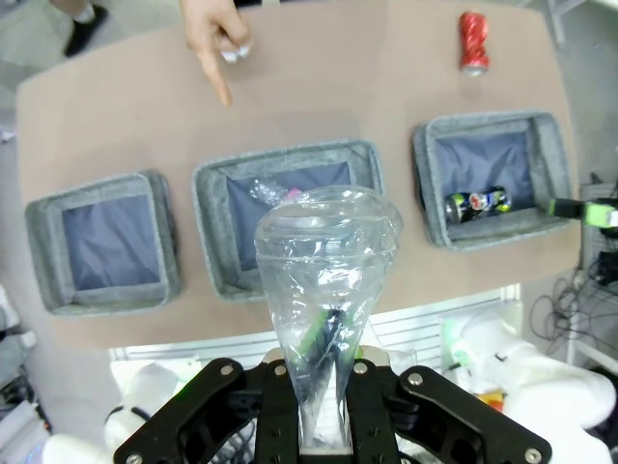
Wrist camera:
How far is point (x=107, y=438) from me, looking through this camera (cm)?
51.4 centimeters
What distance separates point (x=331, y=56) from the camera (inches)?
22.2 inches
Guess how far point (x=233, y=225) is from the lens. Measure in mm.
585 millimeters
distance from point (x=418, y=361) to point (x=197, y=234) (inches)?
23.4 inches
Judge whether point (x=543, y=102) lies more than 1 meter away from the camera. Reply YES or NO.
NO
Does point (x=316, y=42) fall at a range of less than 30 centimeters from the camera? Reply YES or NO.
NO
